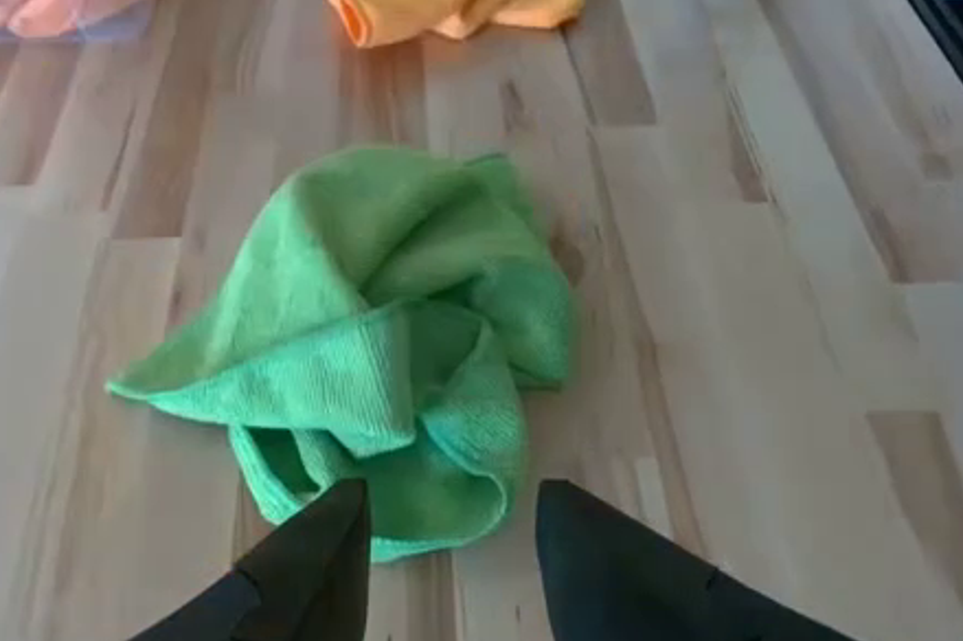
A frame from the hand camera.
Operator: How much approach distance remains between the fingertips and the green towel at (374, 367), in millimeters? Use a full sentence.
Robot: Measured along the approach axis, the fingertips are short of the green towel at (374, 367) by 154 millimeters.
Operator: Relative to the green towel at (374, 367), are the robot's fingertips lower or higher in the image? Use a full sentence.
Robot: In the image, the robot's fingertips appear lower than the green towel at (374, 367).
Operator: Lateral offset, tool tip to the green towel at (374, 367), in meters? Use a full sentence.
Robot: With respect to the gripper tips, the lateral displacement of the green towel at (374, 367) is 0.019 meters to the left.
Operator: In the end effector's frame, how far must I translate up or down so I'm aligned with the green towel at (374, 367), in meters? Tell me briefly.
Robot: It's 0.026 meters down.
